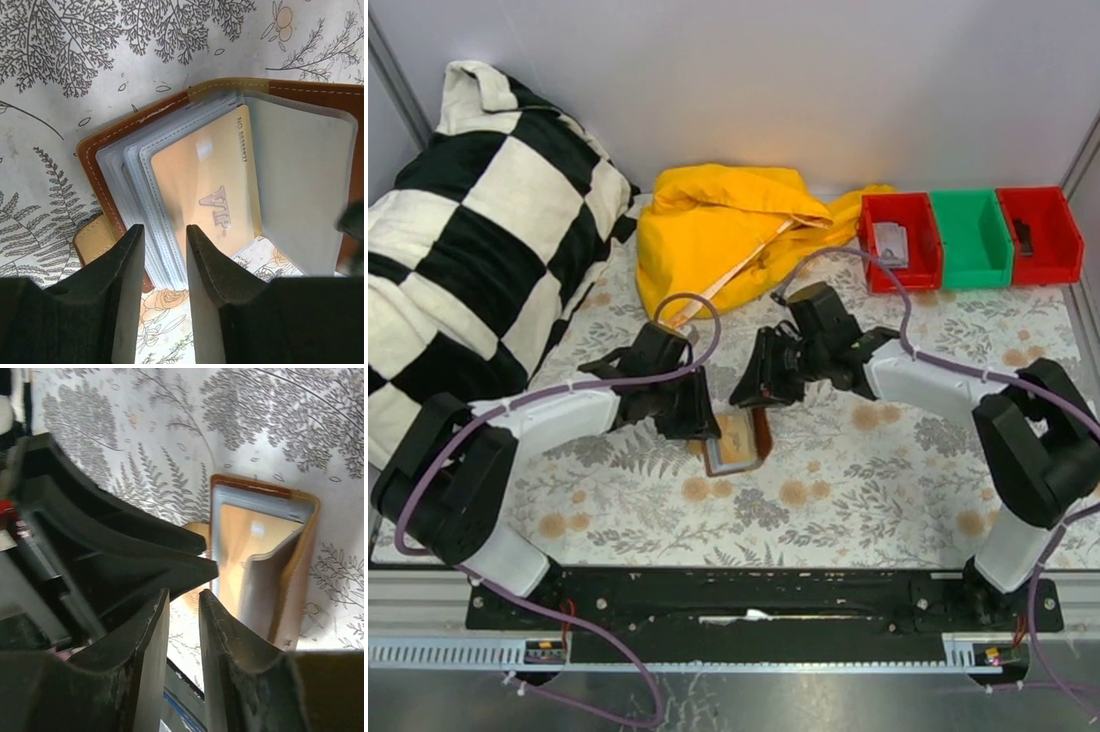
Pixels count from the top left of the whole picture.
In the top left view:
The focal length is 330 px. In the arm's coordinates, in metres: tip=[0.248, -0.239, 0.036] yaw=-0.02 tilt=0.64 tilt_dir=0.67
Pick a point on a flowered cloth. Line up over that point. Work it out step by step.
Flowered cloth: pixel (0, 91)
Going straight down, the gripper lands at: (163, 222)
Gap right in the image: about -0.054 m
Gap up in the image: about 0.061 m
Image right, in the arm's axes = (cos(yaw), sin(yaw)) = (cos(-0.02), sin(-0.02)) = (1.000, -0.020)
Image up, in the arm's axes = (-sin(yaw), cos(yaw)) = (0.020, 1.000)
Move = gap right * image right + gap up * image up = -0.054 * (1.000, -0.020) + 0.061 * (0.020, 1.000) = (-0.053, 0.062) m
Goal = tip + move = (0.248, -0.239) + (-0.053, 0.062) = (0.195, -0.177) m
Distance to move = sqrt((-0.053)^2 + 0.062^2) = 0.082 m
Already lined up (within 0.02 m)? 0.082 >= 0.02, so no
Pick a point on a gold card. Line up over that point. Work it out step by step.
Gold card: pixel (205, 178)
Going straight down, the gripper lands at: (163, 222)
Gap right in the image: about 0.023 m
Gap up in the image: about 0.016 m
Image right, in the arm's axes = (cos(yaw), sin(yaw)) = (cos(-0.02), sin(-0.02)) = (1.000, -0.020)
Image up, in the arm's axes = (-sin(yaw), cos(yaw)) = (0.020, 1.000)
Move = gap right * image right + gap up * image up = 0.023 * (1.000, -0.020) + 0.016 * (0.020, 1.000) = (0.023, 0.016) m
Goal = tip + move = (0.248, -0.239) + (0.023, 0.016) = (0.271, -0.223) m
Distance to move = sqrt(0.023^2 + 0.016^2) = 0.028 m
Already lined up (within 0.02 m)? 0.028 >= 0.02, so no
